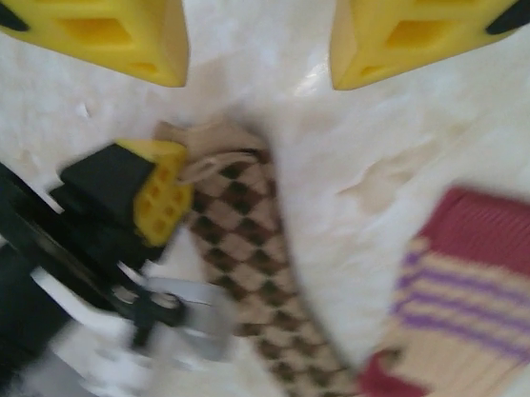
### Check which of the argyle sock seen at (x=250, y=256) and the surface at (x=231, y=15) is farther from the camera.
argyle sock seen at (x=250, y=256)

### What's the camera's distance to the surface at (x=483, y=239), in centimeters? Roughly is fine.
19

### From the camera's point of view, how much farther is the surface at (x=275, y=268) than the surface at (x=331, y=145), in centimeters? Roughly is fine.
6

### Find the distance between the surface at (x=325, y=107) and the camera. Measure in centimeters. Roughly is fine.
20

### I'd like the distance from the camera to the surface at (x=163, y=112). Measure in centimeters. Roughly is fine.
25

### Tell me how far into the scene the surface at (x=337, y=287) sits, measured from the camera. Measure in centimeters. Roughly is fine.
27

